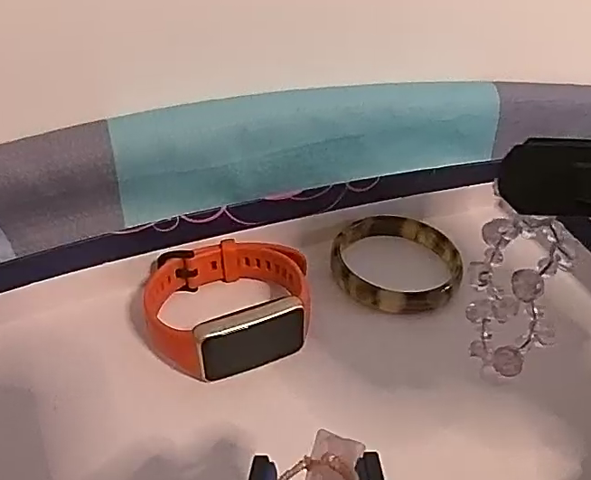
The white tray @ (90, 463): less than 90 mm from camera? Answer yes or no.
no

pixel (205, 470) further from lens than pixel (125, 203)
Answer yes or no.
no

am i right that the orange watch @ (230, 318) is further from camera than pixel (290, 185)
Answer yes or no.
no

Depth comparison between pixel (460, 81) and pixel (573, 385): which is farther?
pixel (460, 81)

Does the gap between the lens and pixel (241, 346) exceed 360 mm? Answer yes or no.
no

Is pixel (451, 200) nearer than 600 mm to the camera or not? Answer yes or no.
yes

